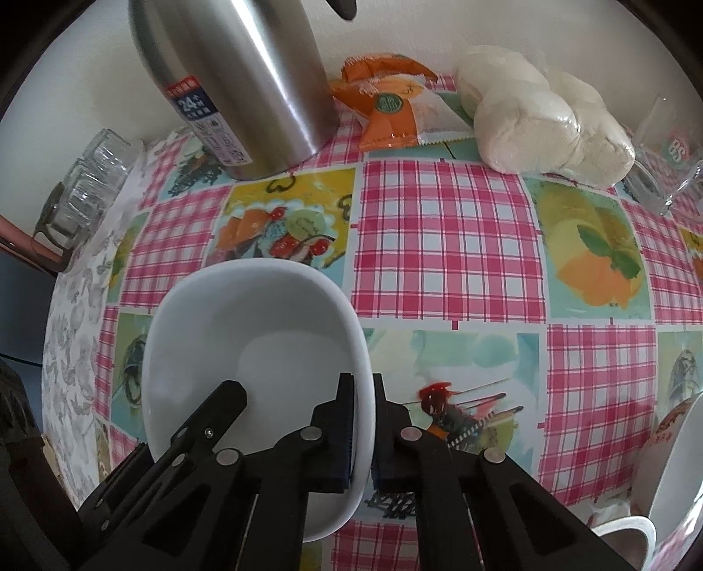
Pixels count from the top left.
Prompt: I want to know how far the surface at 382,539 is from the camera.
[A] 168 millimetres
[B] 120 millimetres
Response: [B] 120 millimetres

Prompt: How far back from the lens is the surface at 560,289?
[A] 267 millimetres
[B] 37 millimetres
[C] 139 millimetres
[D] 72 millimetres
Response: [C] 139 millimetres

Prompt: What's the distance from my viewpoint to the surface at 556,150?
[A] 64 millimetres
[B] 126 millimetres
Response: [B] 126 millimetres

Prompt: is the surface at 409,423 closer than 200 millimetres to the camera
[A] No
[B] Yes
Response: [B] Yes

